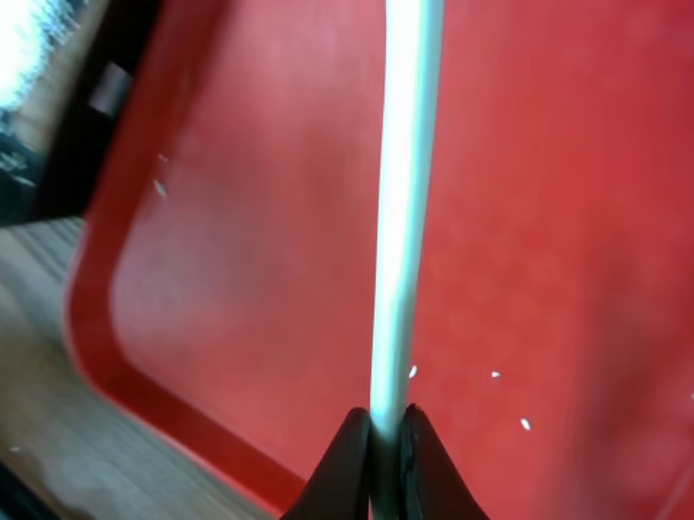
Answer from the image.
more remote of the spot at [629, 325] and the spot at [286, 332] - The spot at [286, 332]
the spot at [524, 33] depth (from camera) - 7.0 inches
the spot at [286, 332] distance from the spot at [308, 270] - 1.2 inches
dist the spot at [57, 120] to the spot at [524, 33] - 7.8 inches
lens-to-spot at [57, 120] distance - 8.3 inches
the spot at [132, 403] distance to camera - 9.3 inches
the spot at [191, 317] depth - 9.2 inches
the spot at [308, 270] depth - 8.4 inches
